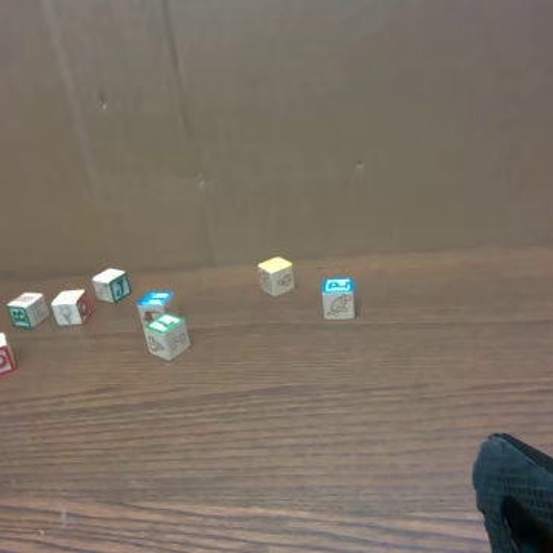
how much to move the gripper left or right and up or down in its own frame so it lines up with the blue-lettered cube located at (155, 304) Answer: left 8.8 centimeters / down 17.1 centimeters
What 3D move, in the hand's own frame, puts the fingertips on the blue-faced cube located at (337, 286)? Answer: right 9.4 centimeters / down 14.3 centimeters / forward 37.1 centimeters
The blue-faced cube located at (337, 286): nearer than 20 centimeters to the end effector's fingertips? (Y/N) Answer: N
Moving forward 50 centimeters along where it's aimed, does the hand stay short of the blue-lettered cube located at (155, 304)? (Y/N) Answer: N
